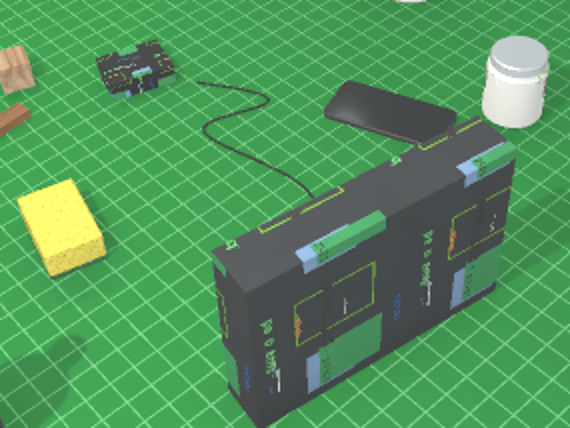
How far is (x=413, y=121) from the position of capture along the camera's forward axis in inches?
51.06

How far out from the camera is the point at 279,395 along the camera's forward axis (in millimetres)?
991

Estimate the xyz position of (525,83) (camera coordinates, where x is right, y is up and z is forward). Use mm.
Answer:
(285, 156, 1234)

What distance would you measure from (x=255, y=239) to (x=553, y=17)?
741mm

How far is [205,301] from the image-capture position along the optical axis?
1124mm

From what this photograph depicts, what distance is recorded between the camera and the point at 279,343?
936 mm

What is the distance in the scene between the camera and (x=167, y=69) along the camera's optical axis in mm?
1358

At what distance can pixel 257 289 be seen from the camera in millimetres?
865

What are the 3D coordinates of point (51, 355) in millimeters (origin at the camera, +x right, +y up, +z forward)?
(-242, -145, 1082)

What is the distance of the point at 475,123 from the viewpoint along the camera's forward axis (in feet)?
3.253

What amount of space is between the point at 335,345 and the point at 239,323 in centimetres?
12.2

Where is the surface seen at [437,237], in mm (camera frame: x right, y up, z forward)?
(142, -21, 981)

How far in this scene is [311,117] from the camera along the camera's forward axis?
52.02 inches

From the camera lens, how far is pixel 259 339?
2.996ft
